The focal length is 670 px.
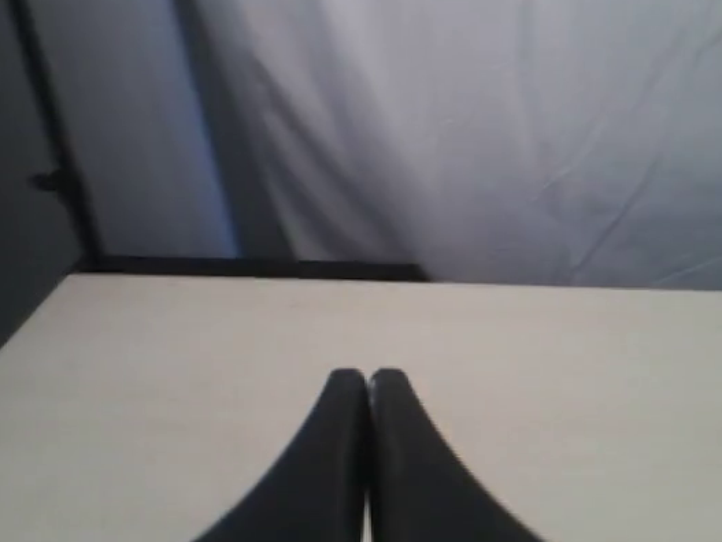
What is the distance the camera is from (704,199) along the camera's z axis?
713 millimetres

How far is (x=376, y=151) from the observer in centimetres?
76.8

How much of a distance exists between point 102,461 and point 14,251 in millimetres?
551

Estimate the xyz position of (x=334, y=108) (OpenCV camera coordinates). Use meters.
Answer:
(-0.029, -0.184, 0.755)

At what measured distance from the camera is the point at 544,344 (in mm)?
569

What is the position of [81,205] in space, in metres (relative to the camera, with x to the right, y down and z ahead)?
(-0.316, -0.074, 0.764)

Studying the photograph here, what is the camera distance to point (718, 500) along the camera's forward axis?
1.435 feet

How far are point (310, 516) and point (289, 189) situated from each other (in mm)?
828

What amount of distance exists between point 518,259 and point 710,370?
290mm

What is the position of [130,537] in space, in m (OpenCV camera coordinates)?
(-0.146, 0.168, 0.441)

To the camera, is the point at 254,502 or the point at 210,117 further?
the point at 210,117

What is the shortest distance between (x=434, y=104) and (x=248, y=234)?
14.76 inches

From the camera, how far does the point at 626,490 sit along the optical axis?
0.446 meters

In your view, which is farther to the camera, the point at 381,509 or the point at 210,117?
the point at 210,117

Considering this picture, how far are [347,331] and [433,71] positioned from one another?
295 millimetres

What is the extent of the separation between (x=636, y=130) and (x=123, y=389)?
1.798 ft

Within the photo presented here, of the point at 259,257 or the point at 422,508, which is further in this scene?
the point at 259,257

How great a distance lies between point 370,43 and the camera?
0.693m

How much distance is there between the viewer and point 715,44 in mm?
632

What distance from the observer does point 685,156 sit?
0.693m

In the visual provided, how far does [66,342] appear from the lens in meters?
0.610

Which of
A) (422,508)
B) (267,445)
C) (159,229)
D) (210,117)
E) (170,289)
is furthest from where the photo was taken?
(159,229)

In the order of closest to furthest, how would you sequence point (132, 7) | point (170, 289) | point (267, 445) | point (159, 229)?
1. point (267, 445)
2. point (170, 289)
3. point (132, 7)
4. point (159, 229)
